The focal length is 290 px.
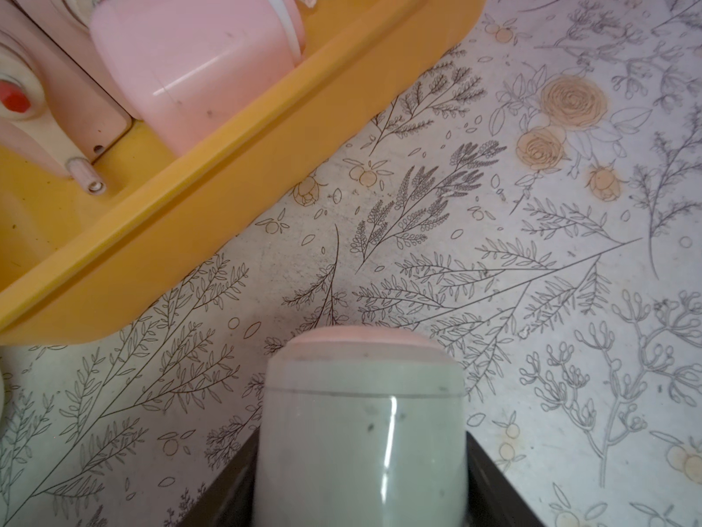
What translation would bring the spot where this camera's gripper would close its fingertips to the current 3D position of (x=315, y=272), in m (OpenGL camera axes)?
(-0.024, 0.048, -0.067)

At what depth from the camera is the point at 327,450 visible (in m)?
0.061

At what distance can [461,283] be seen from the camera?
5.85 inches

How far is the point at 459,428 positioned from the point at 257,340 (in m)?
0.112

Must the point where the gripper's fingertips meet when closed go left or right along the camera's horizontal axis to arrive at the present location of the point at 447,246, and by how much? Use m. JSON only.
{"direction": "right", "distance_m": 0.047}

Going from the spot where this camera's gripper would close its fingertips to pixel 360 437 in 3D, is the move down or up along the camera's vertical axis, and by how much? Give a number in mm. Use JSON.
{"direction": "up", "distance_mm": 19}

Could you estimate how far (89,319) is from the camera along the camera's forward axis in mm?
128

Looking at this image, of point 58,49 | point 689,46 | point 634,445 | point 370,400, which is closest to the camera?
point 370,400

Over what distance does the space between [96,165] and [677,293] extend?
330mm

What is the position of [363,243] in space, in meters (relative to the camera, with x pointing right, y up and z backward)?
(0.007, 0.010, -0.162)

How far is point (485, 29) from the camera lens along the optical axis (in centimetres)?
19.3

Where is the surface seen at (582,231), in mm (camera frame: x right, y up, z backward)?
(121, 15, -148)

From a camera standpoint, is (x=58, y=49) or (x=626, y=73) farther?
(x=626, y=73)

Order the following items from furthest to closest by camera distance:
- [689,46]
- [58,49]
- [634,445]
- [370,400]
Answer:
[689,46] → [58,49] → [634,445] → [370,400]

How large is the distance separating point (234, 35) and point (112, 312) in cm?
12.0

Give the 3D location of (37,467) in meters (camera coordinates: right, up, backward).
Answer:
(-0.155, -0.095, -0.149)

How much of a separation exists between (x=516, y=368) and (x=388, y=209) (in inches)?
3.90

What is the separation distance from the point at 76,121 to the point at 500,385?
259mm

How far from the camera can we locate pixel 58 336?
124 millimetres

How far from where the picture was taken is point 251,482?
6.8cm

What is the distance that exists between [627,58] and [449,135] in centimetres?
11.8

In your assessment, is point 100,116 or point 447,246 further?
point 100,116

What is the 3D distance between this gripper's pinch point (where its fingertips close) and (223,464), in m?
0.086

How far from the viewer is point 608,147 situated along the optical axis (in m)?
0.159

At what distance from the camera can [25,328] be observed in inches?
4.20

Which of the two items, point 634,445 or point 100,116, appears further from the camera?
point 100,116

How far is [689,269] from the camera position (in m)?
0.135
